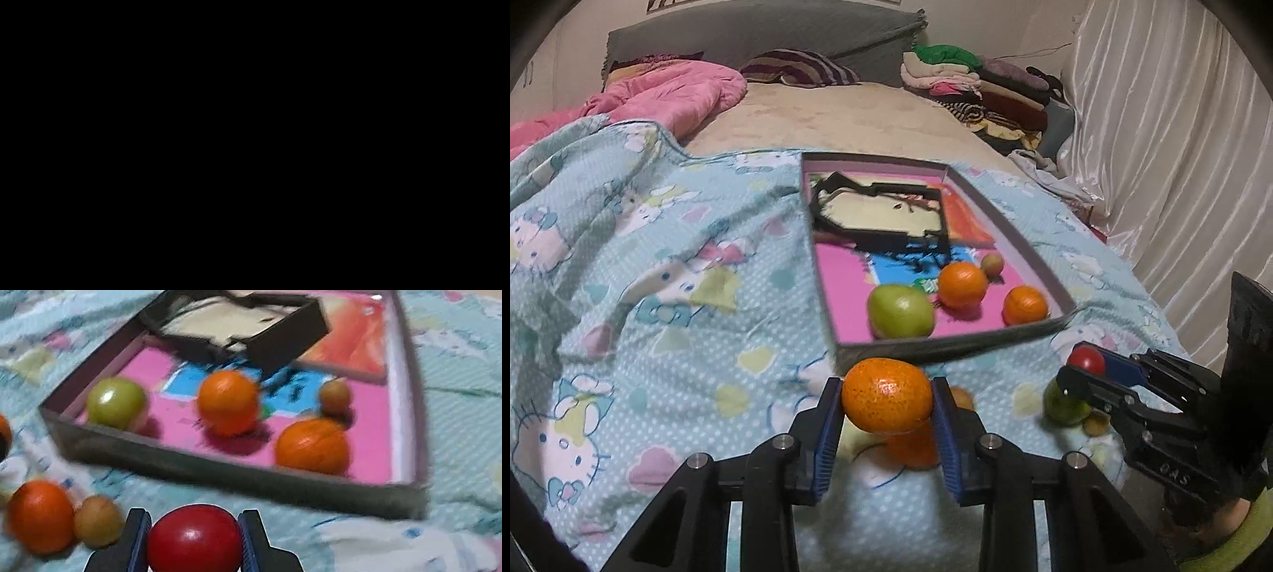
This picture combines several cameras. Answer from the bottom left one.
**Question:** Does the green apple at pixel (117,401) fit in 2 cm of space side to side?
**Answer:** No

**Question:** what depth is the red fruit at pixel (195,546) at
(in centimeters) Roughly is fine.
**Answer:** About 10 cm

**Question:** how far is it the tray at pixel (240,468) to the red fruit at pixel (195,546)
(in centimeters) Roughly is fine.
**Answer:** About 7 cm

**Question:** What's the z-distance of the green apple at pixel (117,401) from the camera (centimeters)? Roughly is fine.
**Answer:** About 20 cm

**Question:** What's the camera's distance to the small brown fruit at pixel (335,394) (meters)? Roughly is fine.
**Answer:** About 0.22 m

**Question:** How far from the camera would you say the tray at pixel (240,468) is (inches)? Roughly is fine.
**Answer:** About 7 in

